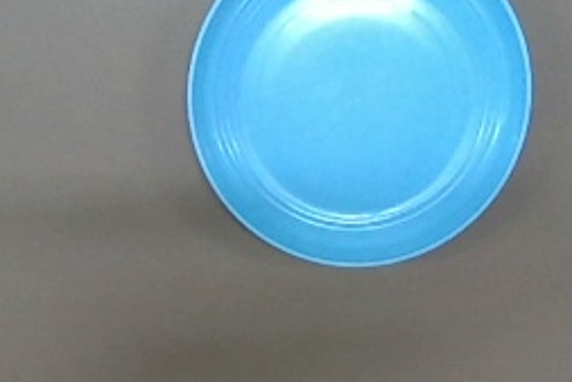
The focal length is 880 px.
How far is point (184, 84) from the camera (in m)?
0.523
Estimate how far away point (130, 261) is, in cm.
55.4
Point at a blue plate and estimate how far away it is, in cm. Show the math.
Position in the image: (360, 93)
Edges: (186, 93), (532, 93)
Apparent size = 532 - 186 = 346 px
Physical size ≈ 19.8 cm
Distance = focal length · physical size / apparent size = 880 · 19.8 / 346 = 50.4 cm
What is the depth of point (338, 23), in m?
0.508
